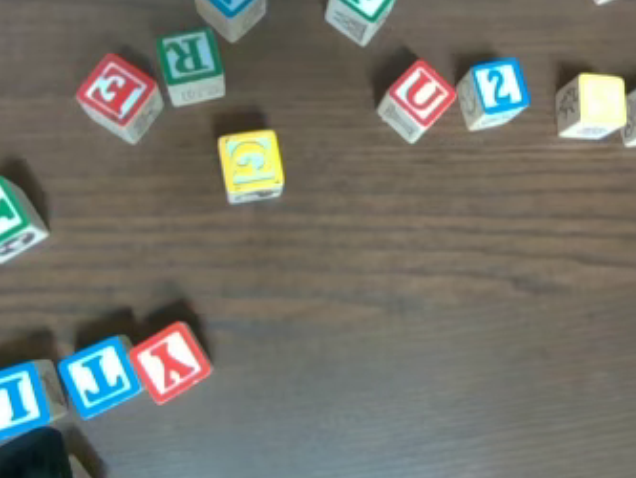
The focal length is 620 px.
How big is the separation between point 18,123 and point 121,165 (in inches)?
2.29

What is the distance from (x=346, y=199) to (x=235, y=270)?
0.075 m

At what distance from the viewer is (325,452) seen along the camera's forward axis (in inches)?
13.40

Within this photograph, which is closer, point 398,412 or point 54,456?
point 54,456

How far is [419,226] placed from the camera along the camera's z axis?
0.365 m

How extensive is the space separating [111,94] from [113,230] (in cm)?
7.2

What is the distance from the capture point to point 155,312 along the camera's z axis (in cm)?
34.1

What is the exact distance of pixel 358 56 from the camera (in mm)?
376

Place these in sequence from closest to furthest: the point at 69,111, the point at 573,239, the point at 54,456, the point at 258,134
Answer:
the point at 54,456 → the point at 258,134 → the point at 69,111 → the point at 573,239

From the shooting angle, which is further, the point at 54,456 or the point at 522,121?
the point at 522,121

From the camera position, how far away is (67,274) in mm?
339

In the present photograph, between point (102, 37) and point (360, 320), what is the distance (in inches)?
8.50

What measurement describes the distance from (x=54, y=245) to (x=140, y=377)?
0.294 ft

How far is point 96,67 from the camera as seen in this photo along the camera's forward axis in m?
0.357

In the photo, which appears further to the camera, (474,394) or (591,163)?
(591,163)

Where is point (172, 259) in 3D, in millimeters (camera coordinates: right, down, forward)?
(-78, 11, 346)

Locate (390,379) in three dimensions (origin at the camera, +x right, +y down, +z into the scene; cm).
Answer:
(4.2, 8.0, 35.0)

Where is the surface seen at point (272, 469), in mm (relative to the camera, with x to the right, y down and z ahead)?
(-24, 124, 336)

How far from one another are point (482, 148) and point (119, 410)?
0.255 m

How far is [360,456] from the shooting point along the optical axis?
34.2cm

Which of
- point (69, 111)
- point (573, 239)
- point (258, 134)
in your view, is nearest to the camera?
point (258, 134)

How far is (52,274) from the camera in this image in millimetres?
338

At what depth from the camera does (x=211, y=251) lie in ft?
1.145
